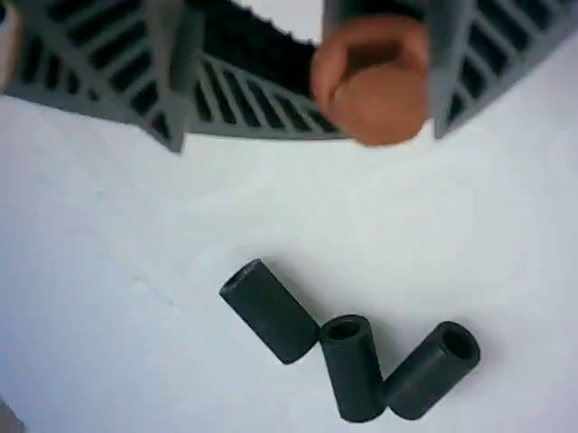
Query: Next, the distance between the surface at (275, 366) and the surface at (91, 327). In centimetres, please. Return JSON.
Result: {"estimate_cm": 9.4}
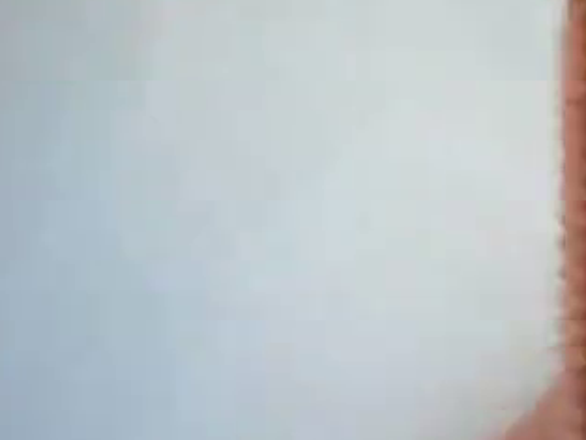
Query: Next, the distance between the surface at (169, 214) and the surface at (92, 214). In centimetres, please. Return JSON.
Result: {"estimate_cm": 2.0}
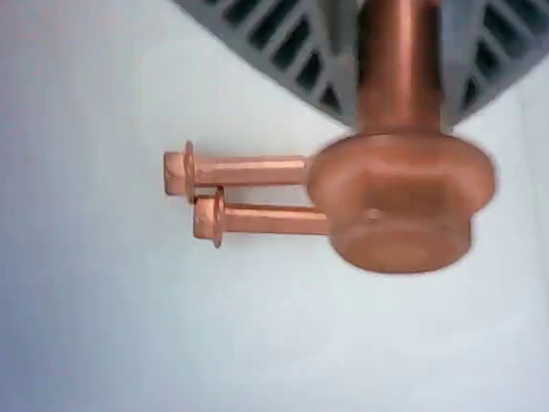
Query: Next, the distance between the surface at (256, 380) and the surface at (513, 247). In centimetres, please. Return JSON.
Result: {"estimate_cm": 19.0}
